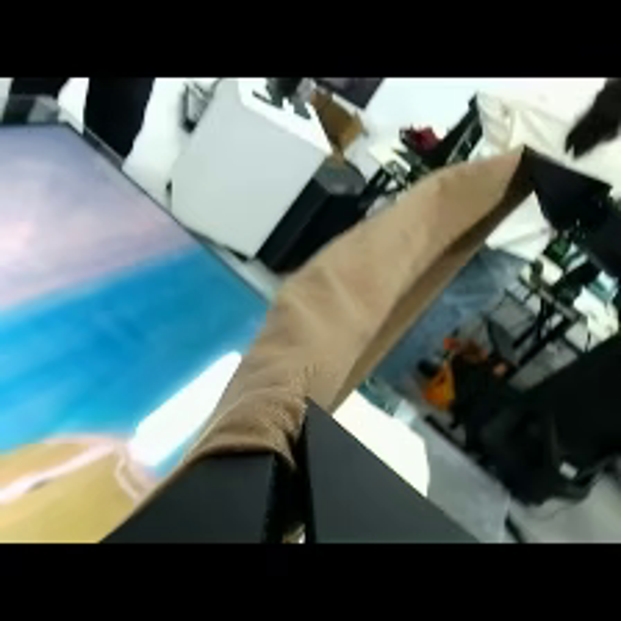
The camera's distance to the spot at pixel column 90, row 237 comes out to 112.4 cm.
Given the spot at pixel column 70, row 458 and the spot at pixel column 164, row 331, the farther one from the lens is the spot at pixel column 164, row 331.
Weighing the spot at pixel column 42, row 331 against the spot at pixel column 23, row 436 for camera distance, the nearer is the spot at pixel column 23, row 436.
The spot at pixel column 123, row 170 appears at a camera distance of 135.5 cm.
